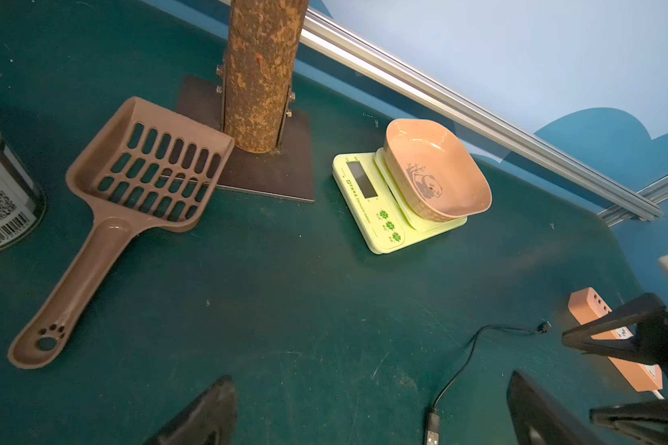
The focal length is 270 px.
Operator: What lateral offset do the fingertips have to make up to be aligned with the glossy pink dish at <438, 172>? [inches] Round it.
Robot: right by 4
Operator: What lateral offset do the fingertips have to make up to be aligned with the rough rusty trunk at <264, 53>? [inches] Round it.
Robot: left by 3
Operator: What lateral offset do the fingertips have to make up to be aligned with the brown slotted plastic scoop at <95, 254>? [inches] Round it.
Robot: left by 7
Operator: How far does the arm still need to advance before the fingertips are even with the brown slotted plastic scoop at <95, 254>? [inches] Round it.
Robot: 4
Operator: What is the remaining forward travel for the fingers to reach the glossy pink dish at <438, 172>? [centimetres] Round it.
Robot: 29
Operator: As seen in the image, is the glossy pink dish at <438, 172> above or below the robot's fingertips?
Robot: Above.
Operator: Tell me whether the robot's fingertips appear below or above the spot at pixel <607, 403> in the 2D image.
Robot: Above.
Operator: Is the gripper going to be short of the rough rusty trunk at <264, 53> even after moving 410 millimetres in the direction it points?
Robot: No.
